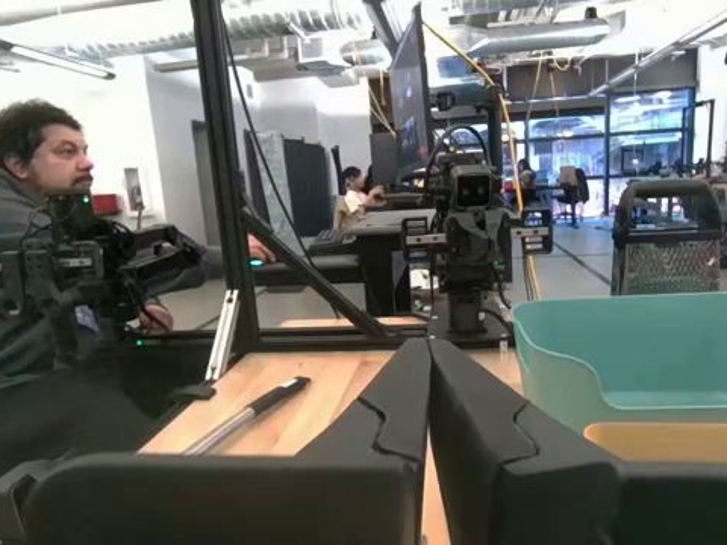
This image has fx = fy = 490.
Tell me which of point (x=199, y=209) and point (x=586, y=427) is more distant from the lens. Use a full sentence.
Checking point (x=199, y=209) against point (x=586, y=427), the farther from the camera turns out to be point (x=199, y=209).

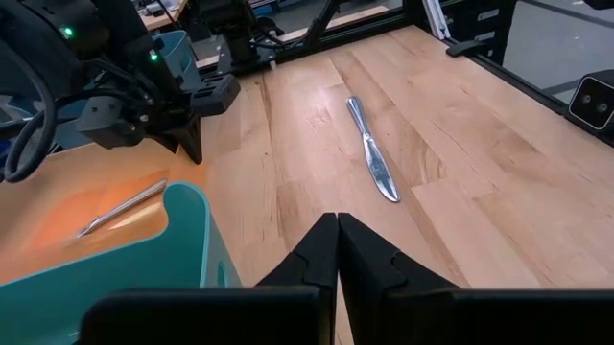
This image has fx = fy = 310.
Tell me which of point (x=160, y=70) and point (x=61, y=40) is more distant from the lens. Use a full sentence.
Checking point (x=160, y=70) against point (x=61, y=40), the farther from the camera turns out to be point (x=160, y=70).

